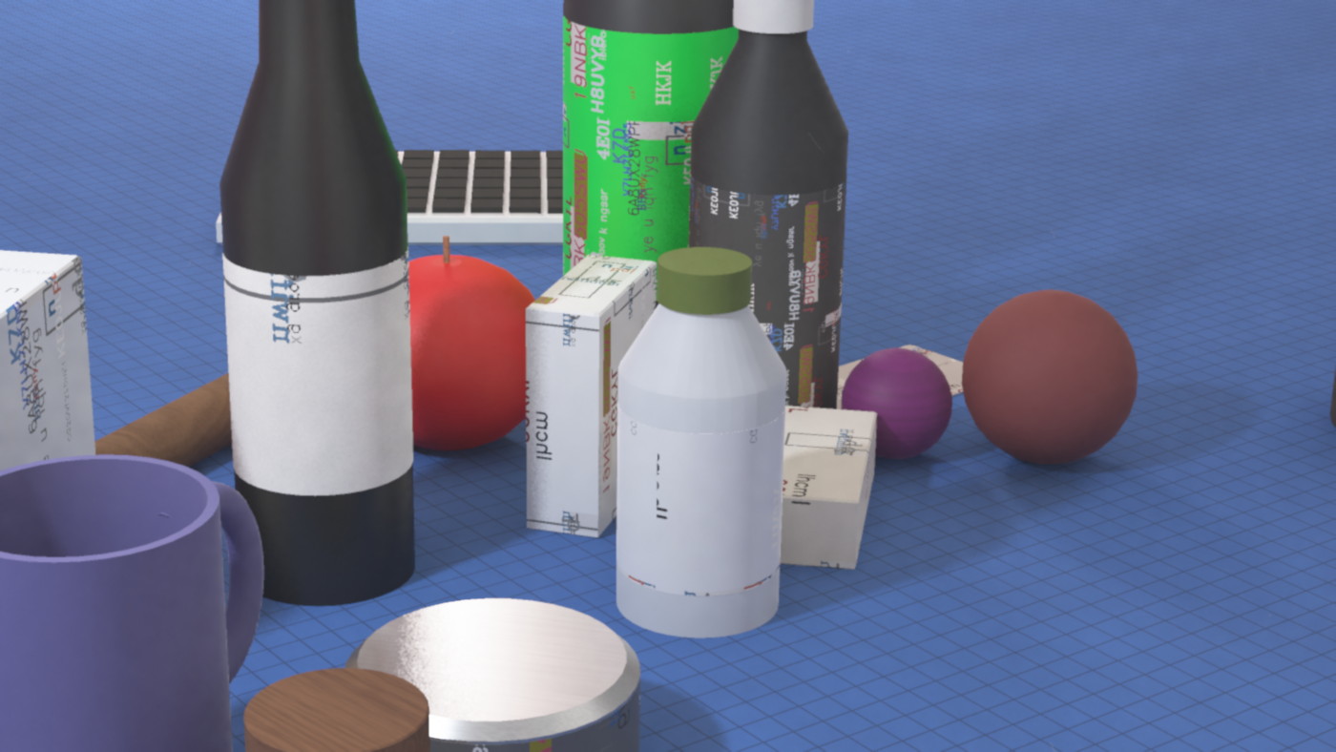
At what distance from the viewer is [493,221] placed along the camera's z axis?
117.5 cm

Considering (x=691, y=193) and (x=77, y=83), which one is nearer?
(x=691, y=193)

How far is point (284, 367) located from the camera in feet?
2.52

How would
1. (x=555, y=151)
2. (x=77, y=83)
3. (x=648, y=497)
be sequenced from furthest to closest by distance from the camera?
(x=77, y=83)
(x=555, y=151)
(x=648, y=497)

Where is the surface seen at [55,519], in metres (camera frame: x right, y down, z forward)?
(-0.169, 0.040, 0.662)

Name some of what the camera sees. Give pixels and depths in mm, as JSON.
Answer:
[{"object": "ball", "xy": [1050, 377], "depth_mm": 884}, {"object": "bottle", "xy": [778, 189], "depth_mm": 889}]

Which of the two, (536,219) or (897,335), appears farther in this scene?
(536,219)

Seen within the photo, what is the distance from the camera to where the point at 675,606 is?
775 millimetres

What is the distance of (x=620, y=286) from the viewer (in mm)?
850

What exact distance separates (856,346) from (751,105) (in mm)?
190

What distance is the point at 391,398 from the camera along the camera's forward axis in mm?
784

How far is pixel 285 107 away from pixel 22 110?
72.8 cm

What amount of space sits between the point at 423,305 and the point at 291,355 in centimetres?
12.9

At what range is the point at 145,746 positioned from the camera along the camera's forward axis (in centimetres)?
62.0

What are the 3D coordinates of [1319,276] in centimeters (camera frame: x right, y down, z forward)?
(31.4, -4.8, 115.4)

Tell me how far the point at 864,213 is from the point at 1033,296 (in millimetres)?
344

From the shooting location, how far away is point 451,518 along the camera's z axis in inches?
34.04

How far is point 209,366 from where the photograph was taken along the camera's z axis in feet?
3.31
